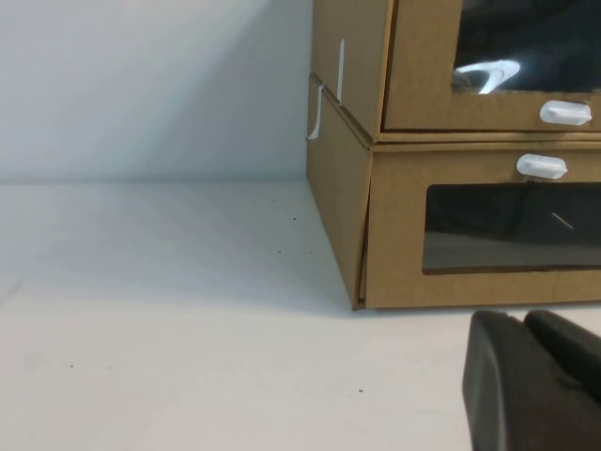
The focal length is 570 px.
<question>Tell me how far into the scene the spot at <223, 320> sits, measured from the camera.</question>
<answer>approx. 45.6 cm</answer>
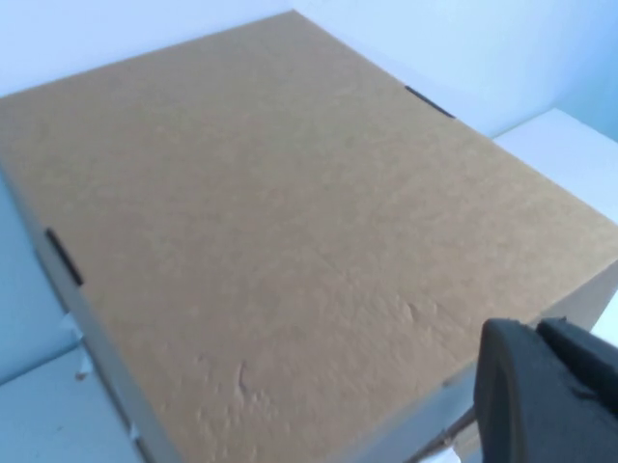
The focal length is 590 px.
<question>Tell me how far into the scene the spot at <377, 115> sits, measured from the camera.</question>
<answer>approx. 40.9 cm</answer>
